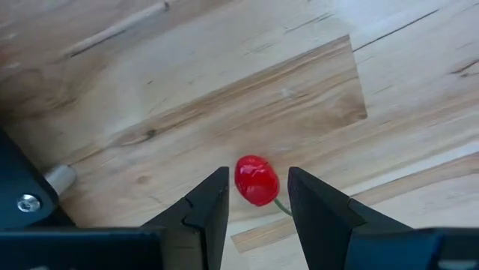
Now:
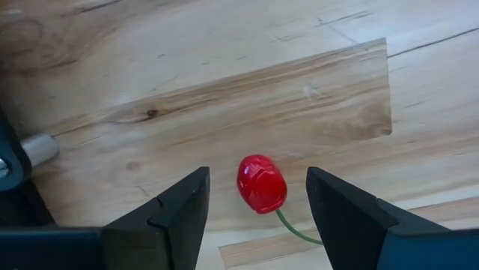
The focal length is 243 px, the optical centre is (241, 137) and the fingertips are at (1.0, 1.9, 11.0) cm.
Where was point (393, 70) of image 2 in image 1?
[360, 62]
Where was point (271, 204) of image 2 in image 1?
[266, 197]
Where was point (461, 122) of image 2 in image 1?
[428, 98]
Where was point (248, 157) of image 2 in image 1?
[241, 159]
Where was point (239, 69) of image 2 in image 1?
[221, 82]
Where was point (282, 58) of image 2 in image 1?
[258, 67]
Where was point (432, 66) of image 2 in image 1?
[394, 53]
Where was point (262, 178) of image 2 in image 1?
[255, 176]
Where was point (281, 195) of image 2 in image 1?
[274, 188]
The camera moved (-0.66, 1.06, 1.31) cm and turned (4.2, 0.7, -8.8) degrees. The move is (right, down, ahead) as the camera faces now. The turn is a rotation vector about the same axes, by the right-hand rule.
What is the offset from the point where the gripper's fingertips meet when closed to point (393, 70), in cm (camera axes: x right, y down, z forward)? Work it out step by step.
Match in image 1: (360, 62)
Lens distortion: small
Corrected for the turn = (360, 62) rotated by (-4.2, -0.7, 8.8) degrees = (363, 100)
Parallax in x = 363 - 393 = -30 px
Pixels from centre = 363 - 241 = 122 px
Depth = (focal length * move right - pixels from centre * move ahead) / parallax = (243 * (-0.66) - 122 * 1.31) / (-30) = (-160.38 - 159.82) / (-30) = -320.2 / (-30) = 10.7 cm
Right of the camera = (x - centre x) * depth / focal length = (393 - 241) * 10.7 / 243 = 6.7 cm
Down from the camera = (y - centre y) * depth / focal length = (70 - 137) * 10.7 / 243 = -3.0 cm
From the fingertips = (right, down, depth) - fingertips = (6.7, -3.0, 10.7) - (1.0, 1.9, 11.0) = (5.7, -4.9, -0.3) cm
Is that point where the fingertips would close? no
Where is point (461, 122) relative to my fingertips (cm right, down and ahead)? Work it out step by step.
Match in image 1: (428, 98)
Lens distortion: small
Corrected for the turn = (428, 98) rotated by (-4.2, -0.7, 8.8) degrees = (425, 145)
Parallax in x = 425 - 461 = -36 px
Pixels from centre = 425 - 241 = 184 px
Depth = (focal length * move right - pixels from centre * move ahead) / parallax = (243 * (-0.66) - 184 * 1.31) / (-36) = (-160.38 - 241.04) / (-36) = -401.42 / (-36) = 11.2 cm
Right of the camera ~ 10.3 cm
Down from the camera ~ -0.7 cm
From the fingertips = (right, down, depth) - fingertips = (10.3, -0.7, 11.2) - (1.0, 1.9, 11.0) = (9.3, -2.6, 0.2) cm
Is that point where the fingertips would close? no
